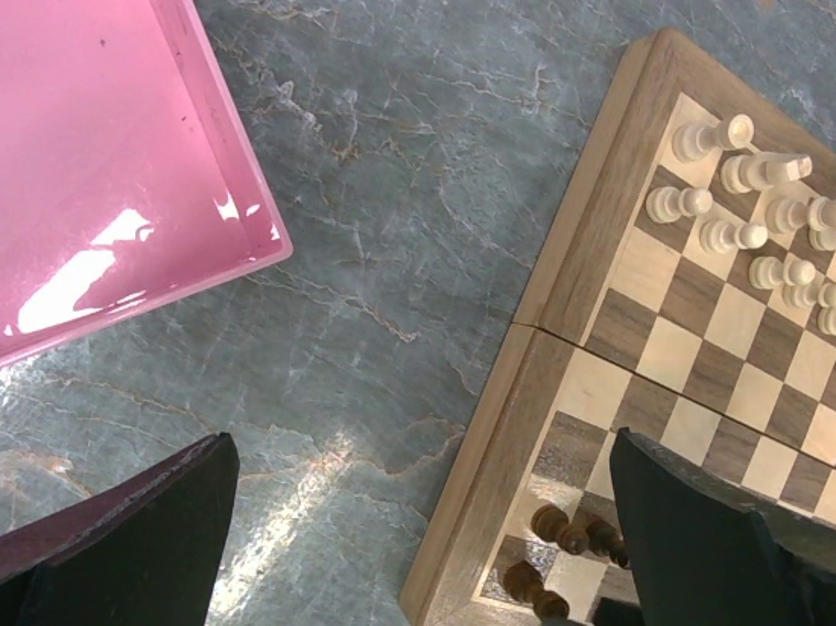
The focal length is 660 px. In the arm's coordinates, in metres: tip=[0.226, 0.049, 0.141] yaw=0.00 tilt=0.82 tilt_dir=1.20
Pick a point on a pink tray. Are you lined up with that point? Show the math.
Pink tray: pixel (25, 196)
Spot straight below the gripper: (308, 373)
Error right in the image ≈ -0.097 m
Error up in the image ≈ 0.067 m
Image right, in the arm's axes = (cos(yaw), sin(yaw)) = (cos(0.00), sin(0.00)) = (1.000, 0.000)
Image up, in the arm's axes = (-sin(yaw), cos(yaw)) = (0.000, 1.000)
Move = error right × image right + error up × image up = -0.097 × (1.000, 0.000) + 0.067 × (0.000, 1.000) = (-0.097, 0.067) m
Target = tip + move = (0.226, 0.049) + (-0.097, 0.067) = (0.129, 0.116) m
Distance to move = √((-0.097)² + 0.067²) = 0.118 m
Lined up (within 0.02 m)? 0.118 ≥ 0.02, so no
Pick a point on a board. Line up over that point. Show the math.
Board: pixel (651, 348)
Spot straight below the gripper: (308, 373)
Error right in the image ≈ 0.152 m
Error up in the image ≈ 0.007 m
Image right, in the arm's axes = (cos(yaw), sin(yaw)) = (cos(0.00), sin(0.00)) = (1.000, 0.000)
Image up, in the arm's axes = (-sin(yaw), cos(yaw)) = (0.000, 1.000)
Move = error right × image right + error up × image up = 0.152 × (1.000, 0.000) + 0.007 × (0.000, 1.000) = (0.152, 0.007) m
Target = tip + move = (0.226, 0.049) + (0.152, 0.007) = (0.378, 0.056) m
Distance to move = √(0.152² + 0.007²) = 0.152 m
Lined up before the move (within 0.02 m)? 0.152 ≥ 0.02, so no
